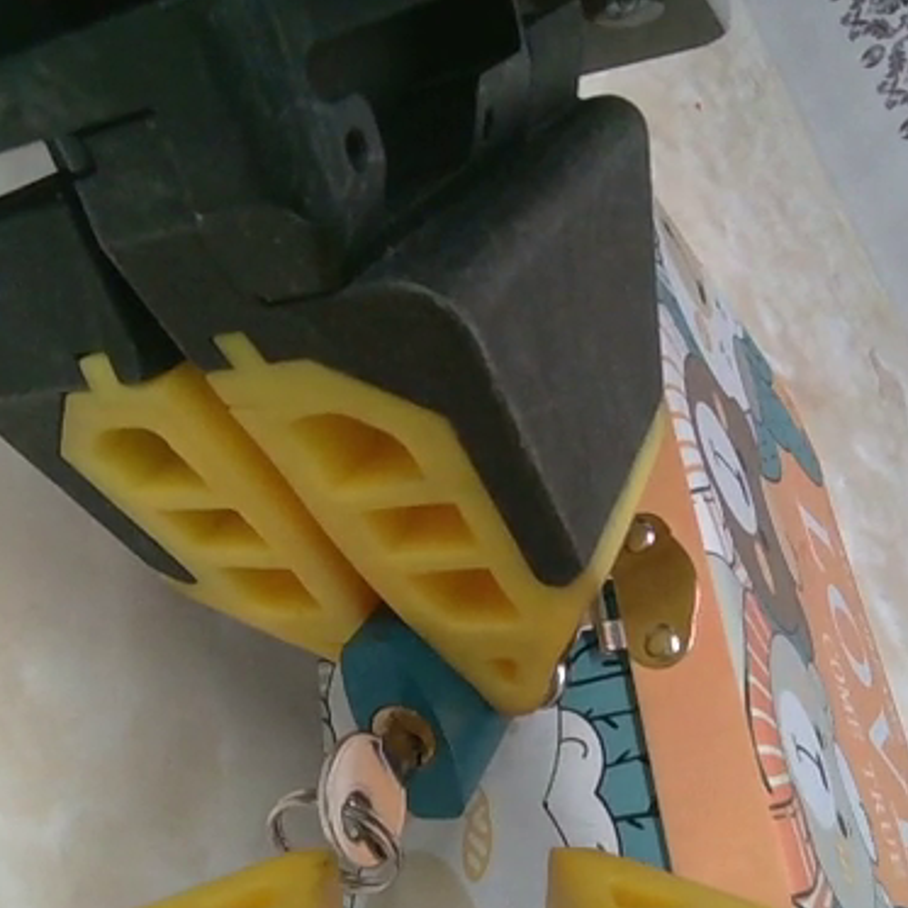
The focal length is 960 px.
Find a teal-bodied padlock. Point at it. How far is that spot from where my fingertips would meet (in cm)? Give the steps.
Where the fingertips would meet: at (447, 897), depth ≈ 9.3 cm
Teal-bodied padlock: at (427, 714), depth ≈ 11.1 cm
Forward = object depth - fingertip depth = 11.1 - 9.3 = 1.8 cm
Right of the fingertips ≈ -0.2 cm
Down from the fingertips ≈ -1.5 cm
Straight-line distance = sqrt(forward^2 + right^2 + down^2) = sqrt(1.8^2 + (-0.2)^2 + (-1.5)^2) = 2.4 cm
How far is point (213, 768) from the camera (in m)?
0.19
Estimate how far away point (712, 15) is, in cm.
13.9
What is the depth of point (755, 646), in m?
0.14
